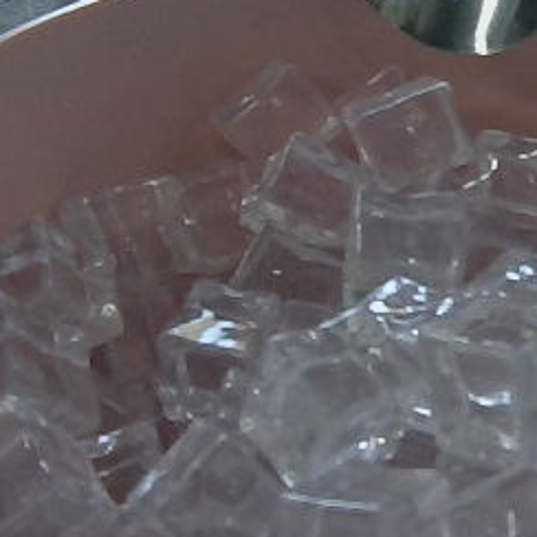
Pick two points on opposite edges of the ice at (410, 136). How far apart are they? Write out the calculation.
Real span ≈ 2.6 cm
Edges: (361, 155), (458, 118)
Span in the image = √((458 - 361)² + (155 - 118)²) = 104 px
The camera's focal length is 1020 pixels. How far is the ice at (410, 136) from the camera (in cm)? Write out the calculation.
Distance from the camera = focal length × real span / span in the image = 1020 × 2.6 / 104 = 25.5 cm
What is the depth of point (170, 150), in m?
0.257
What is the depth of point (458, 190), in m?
0.240
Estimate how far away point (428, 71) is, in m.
0.265
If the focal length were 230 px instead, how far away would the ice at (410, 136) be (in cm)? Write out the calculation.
Distance from the camera = focal length × real span / span in the image = 230 × 2.6 / 104 = 5.8 cm
